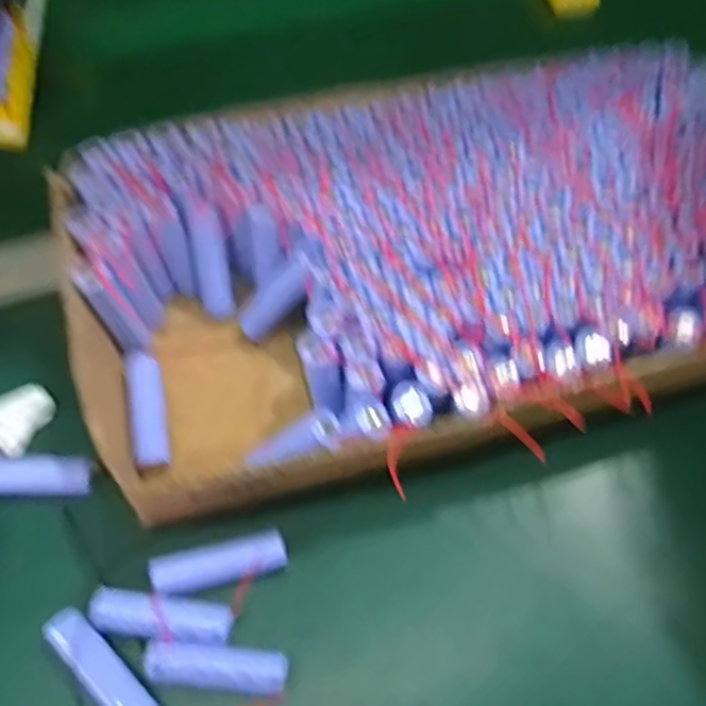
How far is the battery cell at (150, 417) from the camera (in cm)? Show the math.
Endpoints: (141, 350), (153, 467)
True size ≈ 6.4 cm
Size in pixels = √((153 − 141)² + (467 − 350)²) = 118 px
Focal length ≈ 720 px
Distance from the camera = focal length × true size ÷ size in pixels = 720 × 6.4 ÷ 118 = 39.1 cm
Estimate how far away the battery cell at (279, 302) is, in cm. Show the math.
Endpoints: (309, 263), (242, 333)
True size ≈ 5.5 cm
Size in pixels = √((309 − 242)² + (333 − 263)²) = 97 px
Distance from the camera = focal length × true size ÷ size in pixels = 720 × 5.5 ÷ 97 = 40.8 cm
